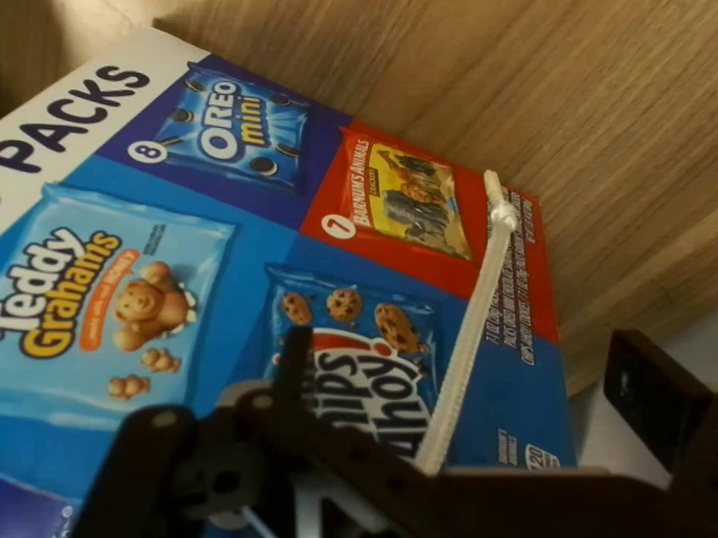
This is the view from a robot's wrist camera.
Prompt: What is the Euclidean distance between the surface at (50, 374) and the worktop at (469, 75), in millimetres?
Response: 228 millimetres

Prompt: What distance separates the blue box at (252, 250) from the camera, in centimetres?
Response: 19.6 centimetres

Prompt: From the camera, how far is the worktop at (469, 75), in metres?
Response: 0.277 metres

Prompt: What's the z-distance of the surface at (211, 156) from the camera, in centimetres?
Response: 22.5 centimetres

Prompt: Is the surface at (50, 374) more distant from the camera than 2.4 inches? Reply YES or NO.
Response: YES

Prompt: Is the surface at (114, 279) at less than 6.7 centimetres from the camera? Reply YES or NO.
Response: NO

